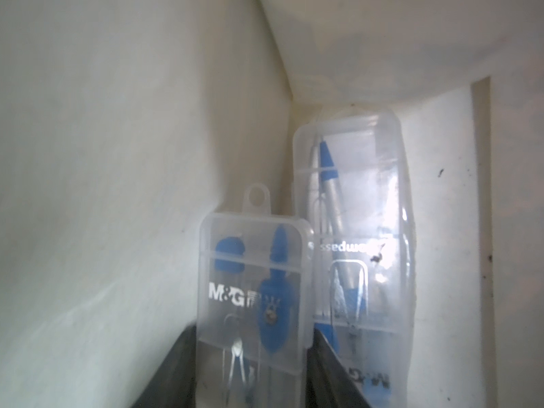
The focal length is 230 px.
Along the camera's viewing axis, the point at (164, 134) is 65mm out.
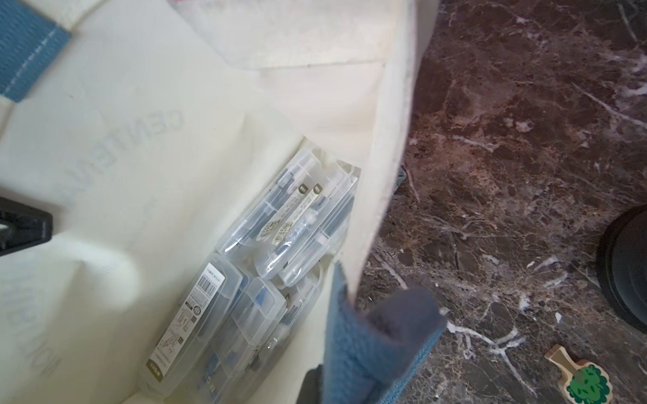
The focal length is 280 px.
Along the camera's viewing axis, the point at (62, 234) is 172mm out.
